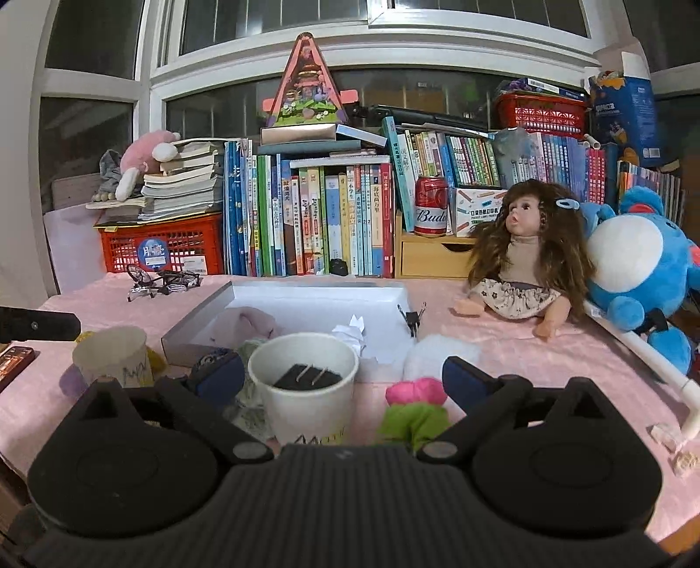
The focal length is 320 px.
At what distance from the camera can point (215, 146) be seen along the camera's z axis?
0.638 metres

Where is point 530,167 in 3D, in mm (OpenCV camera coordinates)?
(374, -225, 560)

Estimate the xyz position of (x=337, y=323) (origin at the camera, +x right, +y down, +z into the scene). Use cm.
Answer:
(-1.2, 6.5, 46.1)

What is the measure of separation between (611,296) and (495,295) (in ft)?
0.620

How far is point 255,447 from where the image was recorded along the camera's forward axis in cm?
5.7

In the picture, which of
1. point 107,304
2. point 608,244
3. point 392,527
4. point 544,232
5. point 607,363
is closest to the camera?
point 392,527

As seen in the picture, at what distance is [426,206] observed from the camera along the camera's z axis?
598 millimetres

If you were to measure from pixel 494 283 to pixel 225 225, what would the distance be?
0.543 meters

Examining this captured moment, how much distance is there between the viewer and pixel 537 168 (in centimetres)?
56.2

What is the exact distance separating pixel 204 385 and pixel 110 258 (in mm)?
851

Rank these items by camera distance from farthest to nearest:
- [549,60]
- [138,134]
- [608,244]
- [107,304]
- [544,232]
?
[138,134]
[549,60]
[107,304]
[544,232]
[608,244]

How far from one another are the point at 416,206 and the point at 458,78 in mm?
456

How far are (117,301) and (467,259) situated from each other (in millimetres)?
717

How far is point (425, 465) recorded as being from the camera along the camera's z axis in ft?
0.169

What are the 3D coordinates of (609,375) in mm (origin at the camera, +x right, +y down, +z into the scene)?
(319, 118, 286)

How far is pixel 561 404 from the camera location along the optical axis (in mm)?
66

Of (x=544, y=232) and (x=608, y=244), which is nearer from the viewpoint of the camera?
(x=608, y=244)

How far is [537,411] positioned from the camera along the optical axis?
7.5 cm

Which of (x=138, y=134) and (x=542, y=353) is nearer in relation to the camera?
(x=542, y=353)

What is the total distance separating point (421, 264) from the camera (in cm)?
64.1

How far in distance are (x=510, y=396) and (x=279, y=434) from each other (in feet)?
0.599

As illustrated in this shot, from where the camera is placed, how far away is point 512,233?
1.558 ft

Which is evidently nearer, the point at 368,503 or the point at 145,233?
the point at 368,503
